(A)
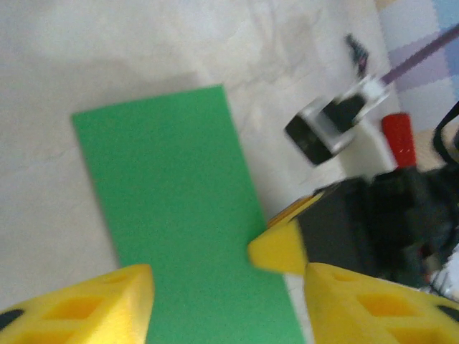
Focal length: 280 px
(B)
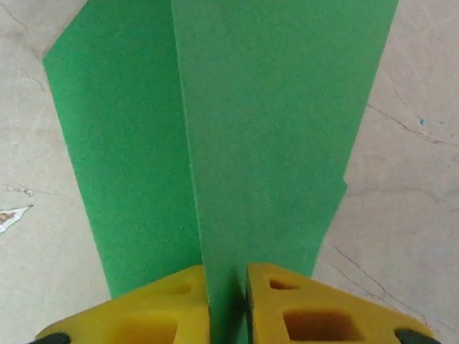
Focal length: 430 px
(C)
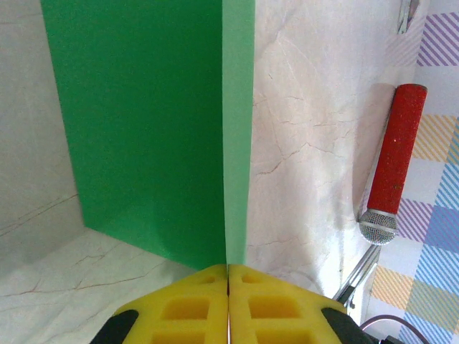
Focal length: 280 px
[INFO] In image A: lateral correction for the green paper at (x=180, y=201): Left: 27 millimeters.
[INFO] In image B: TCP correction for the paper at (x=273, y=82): Right: 12 millimeters and up: 30 millimeters.
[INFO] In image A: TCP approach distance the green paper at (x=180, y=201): 75 millimeters.
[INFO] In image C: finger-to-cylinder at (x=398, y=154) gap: 388 millimeters.
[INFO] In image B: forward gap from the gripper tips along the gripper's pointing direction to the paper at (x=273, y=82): 47 millimeters.
